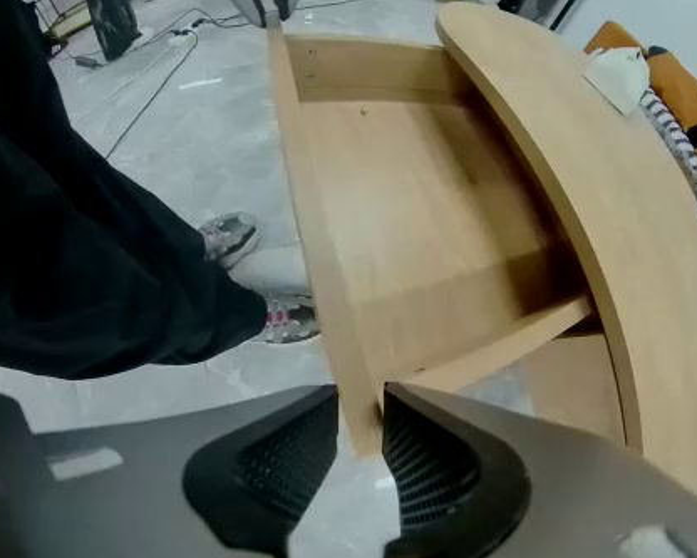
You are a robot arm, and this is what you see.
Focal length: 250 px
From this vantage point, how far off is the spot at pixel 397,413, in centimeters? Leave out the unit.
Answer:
9.4
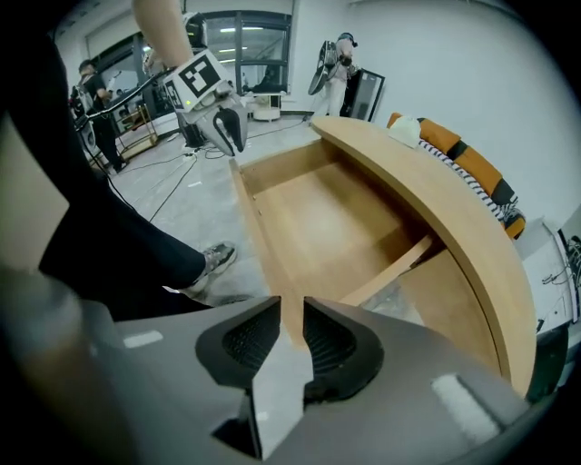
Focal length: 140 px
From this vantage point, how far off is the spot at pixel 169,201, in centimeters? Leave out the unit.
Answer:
72.2
